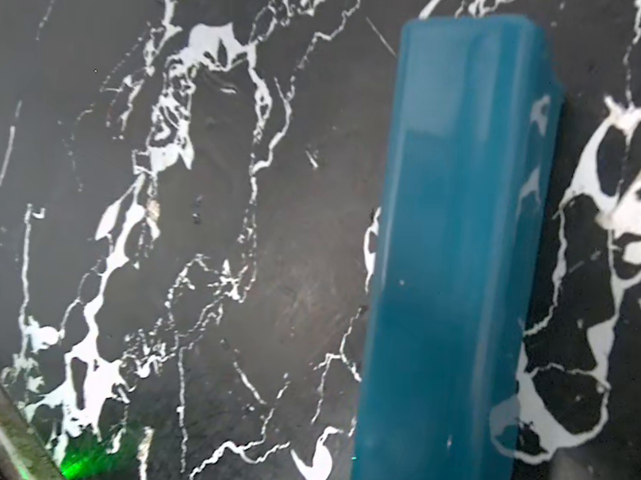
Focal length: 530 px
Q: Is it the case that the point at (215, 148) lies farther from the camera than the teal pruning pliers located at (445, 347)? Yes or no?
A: Yes.
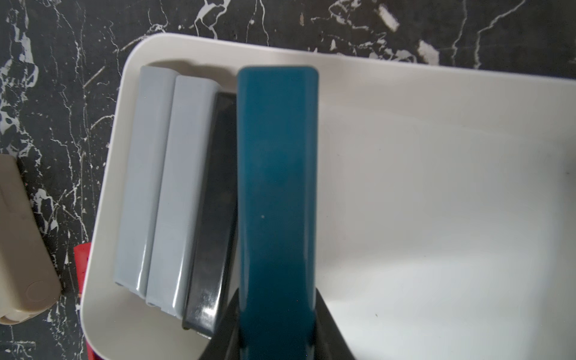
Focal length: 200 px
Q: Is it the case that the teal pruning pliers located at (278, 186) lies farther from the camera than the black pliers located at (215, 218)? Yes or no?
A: No.
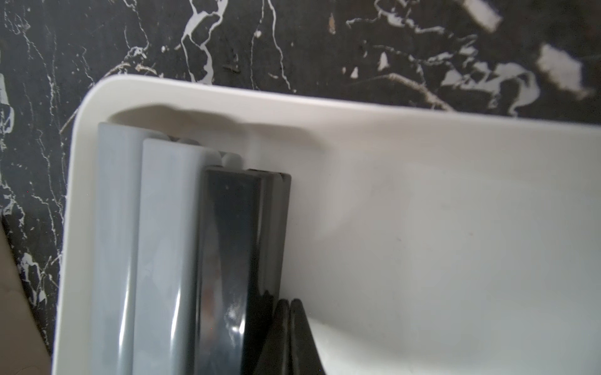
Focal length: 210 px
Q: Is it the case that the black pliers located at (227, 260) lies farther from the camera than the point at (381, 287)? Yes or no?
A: No.
